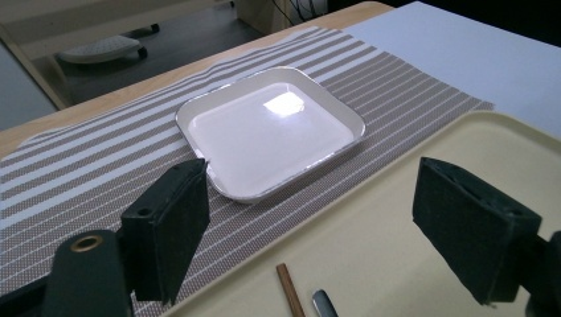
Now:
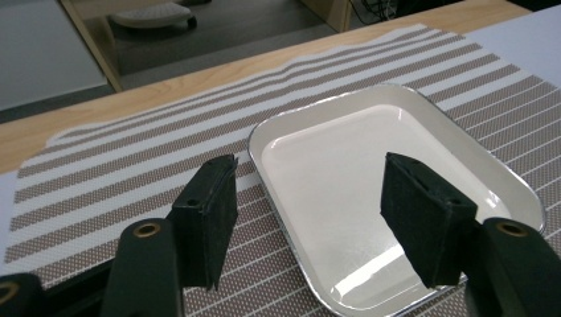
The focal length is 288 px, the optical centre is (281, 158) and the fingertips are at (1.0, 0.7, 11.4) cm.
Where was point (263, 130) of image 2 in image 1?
[186, 109]
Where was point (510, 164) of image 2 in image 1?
[358, 109]
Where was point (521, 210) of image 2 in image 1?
[357, 130]
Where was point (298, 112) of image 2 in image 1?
[211, 94]
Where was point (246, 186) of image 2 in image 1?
[175, 148]
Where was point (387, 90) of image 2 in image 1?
[276, 72]
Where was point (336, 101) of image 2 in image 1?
[240, 83]
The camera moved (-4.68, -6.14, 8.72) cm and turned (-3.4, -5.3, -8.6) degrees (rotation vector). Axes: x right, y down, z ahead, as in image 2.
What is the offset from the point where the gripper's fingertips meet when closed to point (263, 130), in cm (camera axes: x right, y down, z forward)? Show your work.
Same point in image 1: (186, 109)
Lens distortion: small
Corrected for the turn = (186, 109) rotated by (3.4, 5.3, 8.6) degrees = (223, 81)
Disparity in y = 81 - 130 = -49 px
Pixels from centre = 81 - 158 = -77 px
Depth = (focal length * move down - pixels from centre * move ahead) / disparity = (288 * (-6.14) - (-77) * 8.72) / (-49) = (-1768.32 - (-671.44)) / (-49) = -1096.88 / (-49) = 22.4 cm
Right of the camera = (x - centre x) * depth / focal length = (263 - 281) * 22.4 / 288 = -1.4 cm
Down from the camera = (y - centre y) * depth / focal length = (130 - 158) * 22.4 / 288 = -2.2 cm
From the fingertips = (right, down, depth) - fingertips = (-1.4, -2.2, 22.4) - (1.0, 0.7, 11.4) = (-2.4, -2.9, 11.0) cm
If I closed now, would that point be between the fingertips? no
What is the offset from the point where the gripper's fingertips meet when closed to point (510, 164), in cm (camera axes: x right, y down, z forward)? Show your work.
Same point in image 1: (358, 109)
Lens distortion: small
Corrected for the turn = (358, 109) rotated by (3.4, 5.3, 8.6) degrees = (396, 104)
Disparity in x = 396 - 510 = -114 px
Pixels from centre = 396 - 281 = 115 px
Depth = (focal length * move right - pixels from centre * move ahead) / disparity = (288 * (-4.68) - 115 * 8.72) / (-114) = (-1347.84 - 1002.8) / (-114) = -2350.64 / (-114) = 20.6 cm
Right of the camera: about 16.6 cm
Down from the camera: about 0.4 cm
From the fingertips = (right, down, depth) - fingertips = (16.6, 0.4, 20.6) - (1.0, 0.7, 11.4) = (15.6, -0.3, 9.2) cm
If I closed now, would that point be between the fingertips? no
